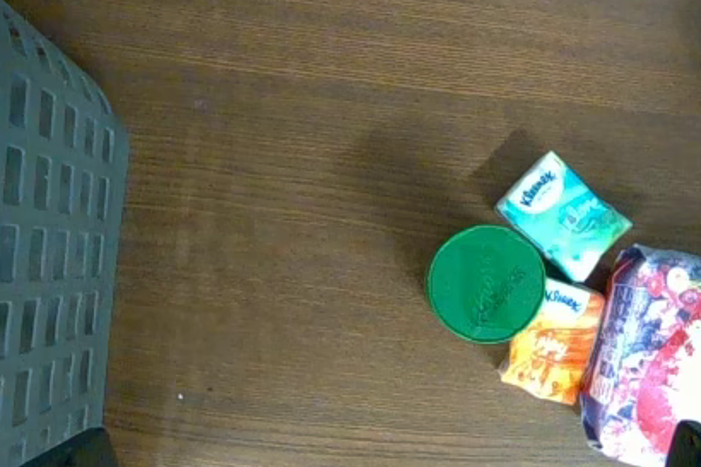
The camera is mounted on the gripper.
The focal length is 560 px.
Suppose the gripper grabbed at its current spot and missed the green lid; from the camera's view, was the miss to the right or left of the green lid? Left
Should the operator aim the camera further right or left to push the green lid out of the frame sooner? Left
